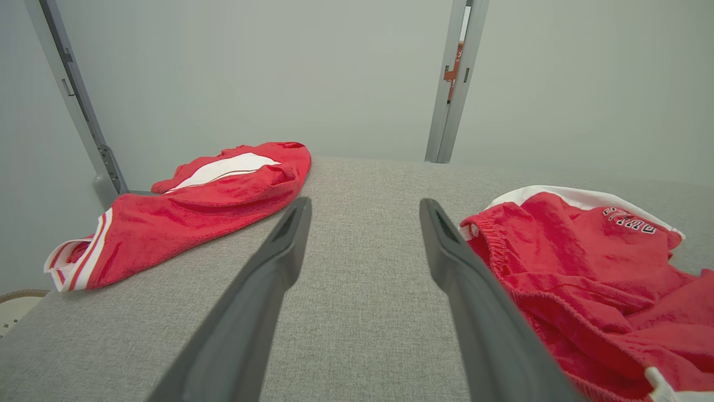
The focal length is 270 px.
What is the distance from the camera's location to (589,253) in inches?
9.52

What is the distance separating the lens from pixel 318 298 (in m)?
0.229

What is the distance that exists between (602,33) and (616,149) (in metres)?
0.334

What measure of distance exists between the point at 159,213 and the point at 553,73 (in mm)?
864

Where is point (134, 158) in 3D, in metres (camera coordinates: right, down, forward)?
(-0.686, -0.103, 0.824)

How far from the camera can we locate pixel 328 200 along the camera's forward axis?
0.353 m

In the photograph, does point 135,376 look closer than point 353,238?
Yes

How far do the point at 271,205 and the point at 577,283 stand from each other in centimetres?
29.8

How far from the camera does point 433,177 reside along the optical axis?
16.72 inches

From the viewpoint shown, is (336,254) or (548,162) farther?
(548,162)

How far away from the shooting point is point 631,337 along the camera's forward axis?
18.2 cm

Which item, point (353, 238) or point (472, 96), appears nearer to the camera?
point (353, 238)

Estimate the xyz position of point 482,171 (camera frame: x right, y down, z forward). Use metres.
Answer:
(0.215, -0.036, 0.462)

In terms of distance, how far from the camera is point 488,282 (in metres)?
0.069

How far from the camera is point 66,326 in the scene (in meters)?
0.204

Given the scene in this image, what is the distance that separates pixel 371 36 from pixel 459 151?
0.389 metres

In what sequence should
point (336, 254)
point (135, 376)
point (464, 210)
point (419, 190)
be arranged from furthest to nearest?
1. point (419, 190)
2. point (464, 210)
3. point (336, 254)
4. point (135, 376)

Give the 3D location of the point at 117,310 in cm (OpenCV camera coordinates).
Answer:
(-19.7, 9.8, 21.6)

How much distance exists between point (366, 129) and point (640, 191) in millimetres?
579

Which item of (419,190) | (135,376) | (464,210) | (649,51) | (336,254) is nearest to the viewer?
(135,376)

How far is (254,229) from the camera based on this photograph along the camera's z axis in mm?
300

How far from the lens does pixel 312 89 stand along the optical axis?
2.335ft

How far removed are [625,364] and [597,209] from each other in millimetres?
213
